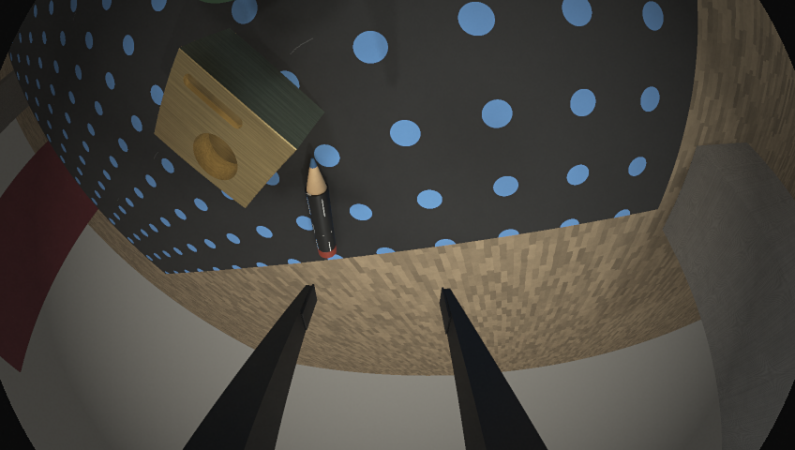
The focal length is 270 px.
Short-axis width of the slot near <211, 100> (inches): 0.3 inches
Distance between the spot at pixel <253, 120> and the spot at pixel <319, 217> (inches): 4.0 inches
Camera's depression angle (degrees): 42°
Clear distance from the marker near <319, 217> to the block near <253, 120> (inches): 0.6 inches
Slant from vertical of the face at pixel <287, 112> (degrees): 0°
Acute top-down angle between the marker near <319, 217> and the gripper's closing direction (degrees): 86°
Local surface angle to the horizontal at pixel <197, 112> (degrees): 0°
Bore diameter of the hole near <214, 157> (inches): 1.4 inches
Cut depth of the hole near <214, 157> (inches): 0.7 inches
